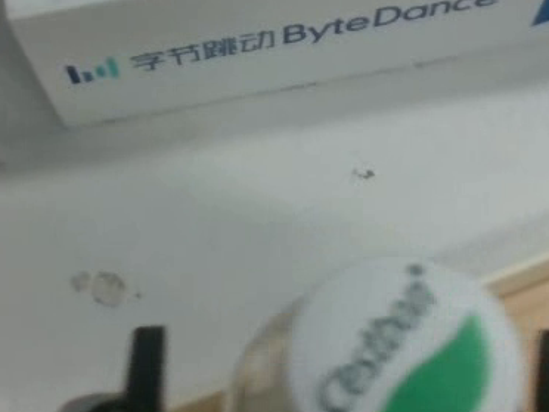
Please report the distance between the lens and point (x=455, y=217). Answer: About 335 mm
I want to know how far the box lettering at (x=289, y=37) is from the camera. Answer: About 315 mm
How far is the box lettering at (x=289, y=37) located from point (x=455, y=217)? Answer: About 90 mm
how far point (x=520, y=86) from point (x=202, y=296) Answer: About 146 mm
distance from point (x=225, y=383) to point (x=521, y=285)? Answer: About 110 mm
